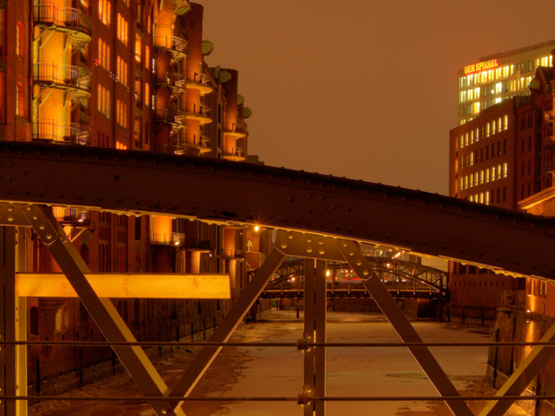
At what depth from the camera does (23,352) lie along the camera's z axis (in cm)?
852

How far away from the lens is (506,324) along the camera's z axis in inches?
1793

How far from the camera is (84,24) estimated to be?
4702 cm

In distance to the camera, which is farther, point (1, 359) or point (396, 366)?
point (396, 366)

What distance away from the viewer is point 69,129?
1841 inches

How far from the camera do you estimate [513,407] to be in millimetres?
38288

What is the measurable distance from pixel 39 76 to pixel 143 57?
24266mm

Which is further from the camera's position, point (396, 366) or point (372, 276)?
point (396, 366)

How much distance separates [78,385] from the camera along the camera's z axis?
136 feet

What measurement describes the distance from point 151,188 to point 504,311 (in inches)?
1480

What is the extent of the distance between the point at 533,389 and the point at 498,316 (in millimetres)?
9277

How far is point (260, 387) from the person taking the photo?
49.6 m

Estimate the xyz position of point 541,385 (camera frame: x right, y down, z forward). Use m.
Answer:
(10.38, 6.94, 38.96)

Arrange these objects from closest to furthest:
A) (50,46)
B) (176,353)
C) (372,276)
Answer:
(372,276) < (50,46) < (176,353)

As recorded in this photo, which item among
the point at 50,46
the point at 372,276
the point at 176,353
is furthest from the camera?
the point at 176,353

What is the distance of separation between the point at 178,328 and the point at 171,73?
84.6 feet

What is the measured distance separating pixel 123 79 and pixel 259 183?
180 feet

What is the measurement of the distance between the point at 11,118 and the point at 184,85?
3914cm

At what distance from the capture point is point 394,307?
25.6 feet

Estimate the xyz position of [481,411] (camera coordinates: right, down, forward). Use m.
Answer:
(7.09, 7.06, 34.50)

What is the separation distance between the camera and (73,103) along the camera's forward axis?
49318 mm

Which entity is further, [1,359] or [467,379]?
[467,379]

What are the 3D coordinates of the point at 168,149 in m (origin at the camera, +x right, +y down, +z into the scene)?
(-8.18, -4.41, 74.62)
